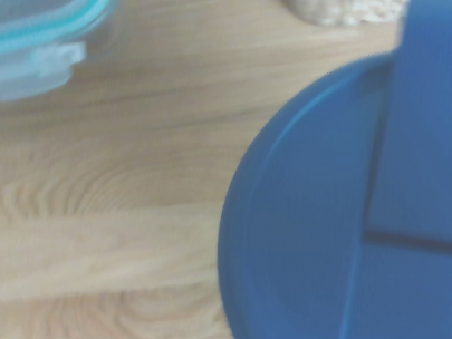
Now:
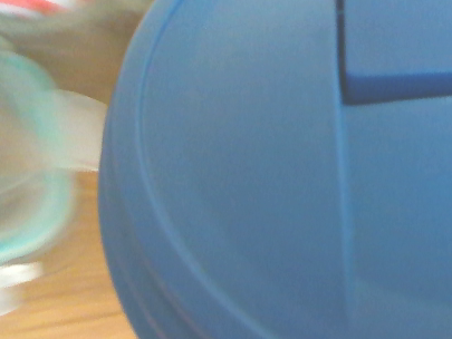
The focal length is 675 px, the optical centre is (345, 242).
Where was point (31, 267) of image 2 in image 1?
[79, 47]
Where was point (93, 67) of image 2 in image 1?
out of view
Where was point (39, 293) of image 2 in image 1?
[87, 75]
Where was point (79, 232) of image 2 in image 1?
[117, 20]
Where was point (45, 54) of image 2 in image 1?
out of view
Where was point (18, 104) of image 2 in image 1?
out of view
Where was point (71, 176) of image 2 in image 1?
out of view
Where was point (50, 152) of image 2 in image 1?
out of view
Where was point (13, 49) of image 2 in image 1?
out of view
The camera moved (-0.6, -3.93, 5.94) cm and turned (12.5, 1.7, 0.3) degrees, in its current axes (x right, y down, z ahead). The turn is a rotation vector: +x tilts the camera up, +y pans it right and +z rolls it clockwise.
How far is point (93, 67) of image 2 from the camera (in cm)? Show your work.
Same point in image 1: out of view, so can't triangulate
Estimated depth ~ 40.8 cm
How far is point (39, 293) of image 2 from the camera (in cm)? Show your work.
Same point in image 1: (87, 75)
Lens distortion: small
Without the rotation = (87, 75) rotated by (-12.5, -1.7, -0.3) degrees = (71, 226)
Parallax in y = 226 - 293 = -67 px
Pixels from centre = 226 - 242 = -16 px
Depth = (focal length * move down - pixels from centre * move ahead) / parallax = (675 * (-3.93) - (-16) * 5.94) / (-67) = (-2652.75 - (-95.04)) / (-67) = -2557.71 / (-67) = 38.2 cm
